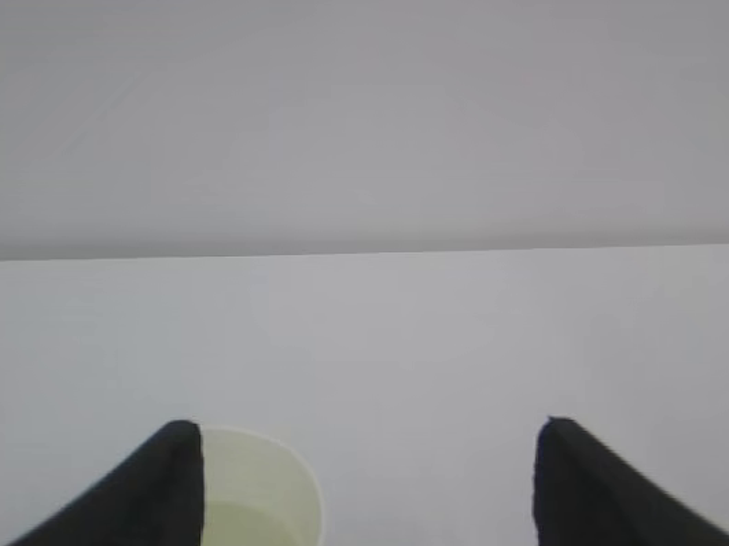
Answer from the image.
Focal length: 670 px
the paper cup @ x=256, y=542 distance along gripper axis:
76 mm.
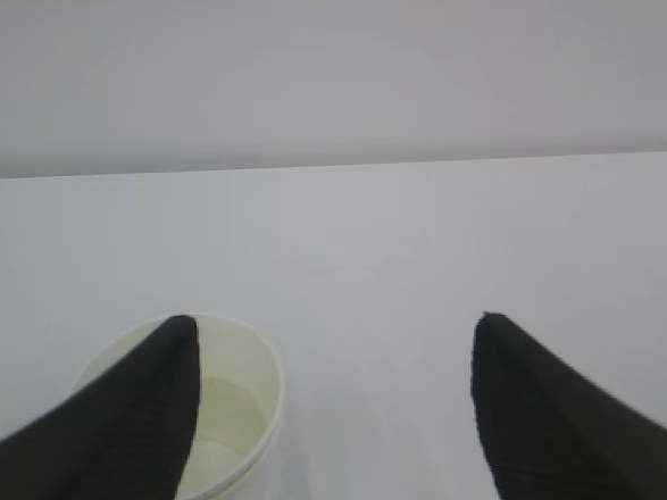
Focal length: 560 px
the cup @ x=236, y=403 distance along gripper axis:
76 mm.
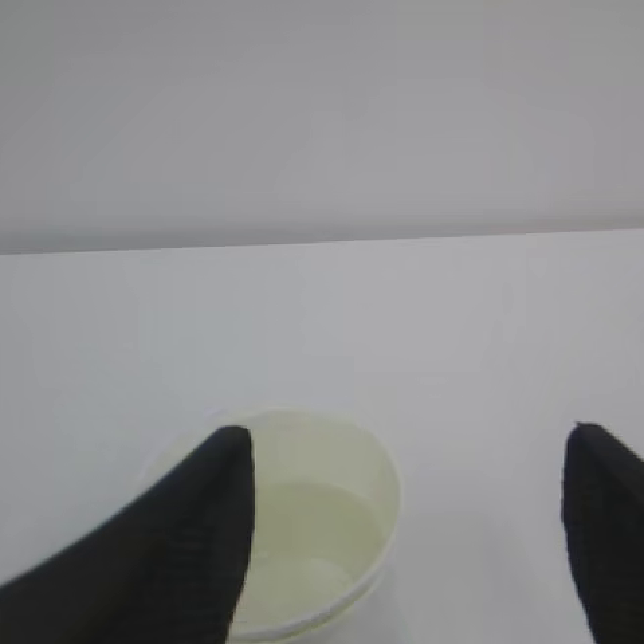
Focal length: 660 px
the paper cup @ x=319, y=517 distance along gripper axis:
82 mm.
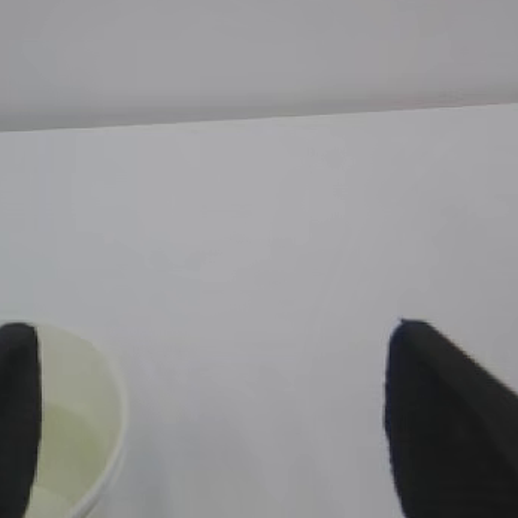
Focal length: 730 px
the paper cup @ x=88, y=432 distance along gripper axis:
69 mm.
